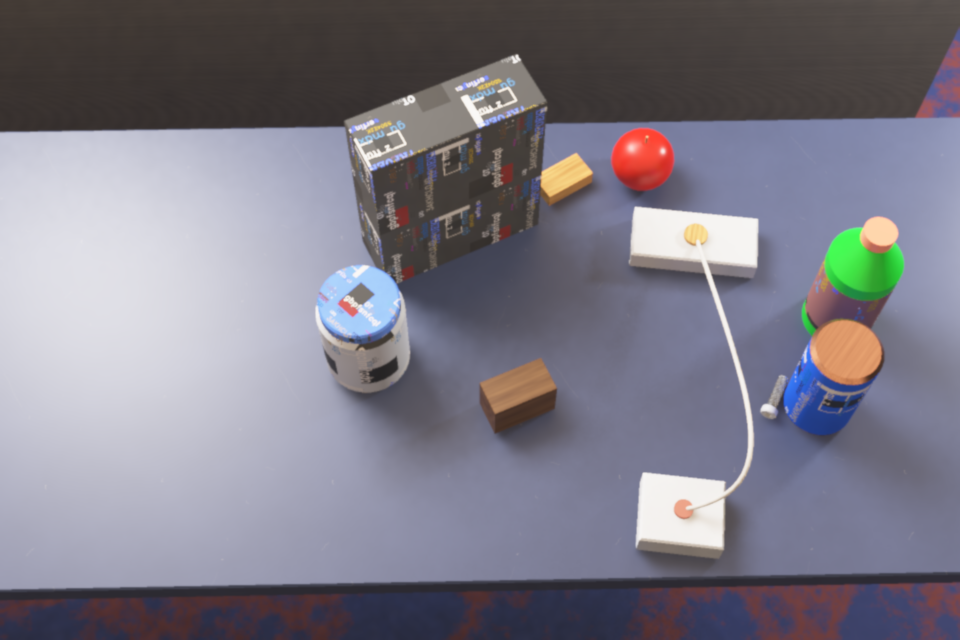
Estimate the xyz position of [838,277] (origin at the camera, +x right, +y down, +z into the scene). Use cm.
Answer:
(33.1, -3.9, 119.3)

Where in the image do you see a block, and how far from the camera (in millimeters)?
(518, 395), 1210 millimeters

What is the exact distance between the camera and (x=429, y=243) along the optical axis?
128.4 cm

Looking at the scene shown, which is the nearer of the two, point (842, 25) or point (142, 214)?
point (142, 214)

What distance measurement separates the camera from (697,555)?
1.18 meters

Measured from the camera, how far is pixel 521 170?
1.25 metres

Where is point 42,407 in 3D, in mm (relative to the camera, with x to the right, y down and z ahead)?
(-425, 85, 1256)

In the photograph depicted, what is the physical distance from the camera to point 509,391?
1.21 metres

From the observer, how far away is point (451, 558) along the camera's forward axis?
1.19 meters

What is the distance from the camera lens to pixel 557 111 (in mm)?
1925

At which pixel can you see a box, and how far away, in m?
(449, 168), 1.188 m

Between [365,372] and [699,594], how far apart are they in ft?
3.05

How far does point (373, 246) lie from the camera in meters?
1.29

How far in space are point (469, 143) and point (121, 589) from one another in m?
0.51

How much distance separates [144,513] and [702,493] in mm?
517

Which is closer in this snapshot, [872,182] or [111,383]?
[111,383]

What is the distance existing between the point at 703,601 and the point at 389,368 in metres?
0.91

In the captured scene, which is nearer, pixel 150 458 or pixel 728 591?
pixel 150 458

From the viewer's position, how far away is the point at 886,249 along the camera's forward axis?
1.16m
